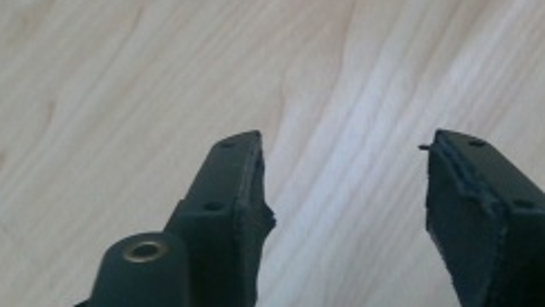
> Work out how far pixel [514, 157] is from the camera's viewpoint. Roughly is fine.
About 16 cm from the camera.
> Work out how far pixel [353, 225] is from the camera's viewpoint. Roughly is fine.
About 17 cm from the camera.
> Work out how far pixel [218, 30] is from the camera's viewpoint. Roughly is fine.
About 23 cm from the camera.
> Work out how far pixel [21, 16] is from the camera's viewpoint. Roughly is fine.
About 29 cm from the camera.
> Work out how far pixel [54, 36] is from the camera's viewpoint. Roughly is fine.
About 27 cm from the camera.
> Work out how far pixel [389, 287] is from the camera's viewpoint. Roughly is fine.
About 15 cm from the camera.
